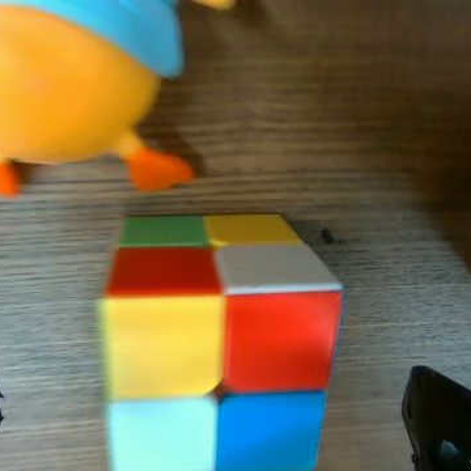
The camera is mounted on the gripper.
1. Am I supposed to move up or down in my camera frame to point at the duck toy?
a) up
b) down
a
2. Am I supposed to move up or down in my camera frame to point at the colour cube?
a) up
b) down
a
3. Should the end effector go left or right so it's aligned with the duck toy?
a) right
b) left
b
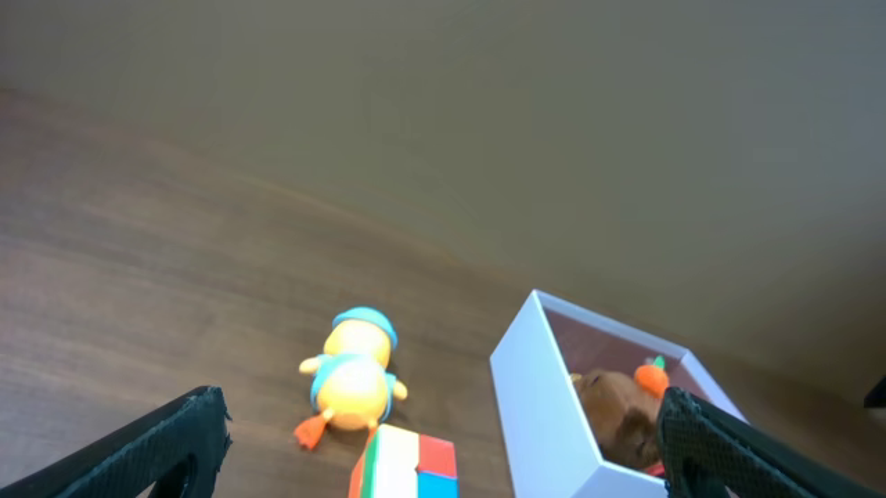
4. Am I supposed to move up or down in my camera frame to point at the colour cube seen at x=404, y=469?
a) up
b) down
b
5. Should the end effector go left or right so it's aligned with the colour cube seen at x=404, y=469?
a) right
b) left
b
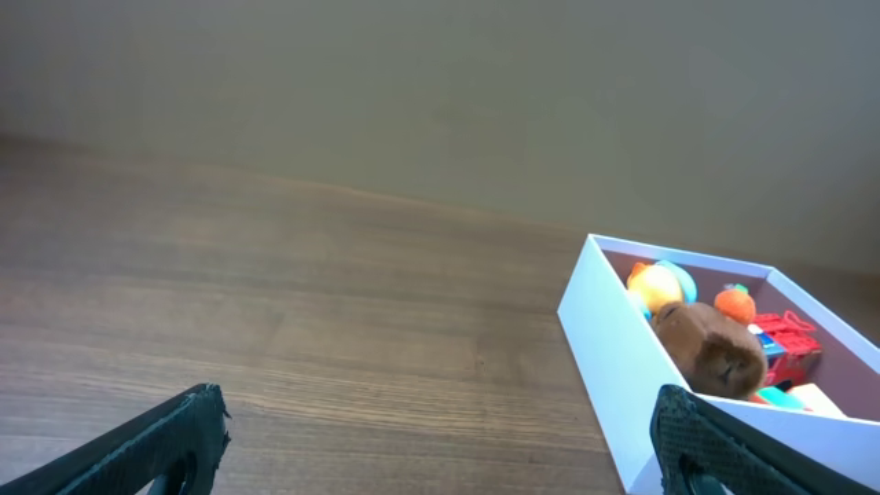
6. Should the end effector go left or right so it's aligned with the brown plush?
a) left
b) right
b
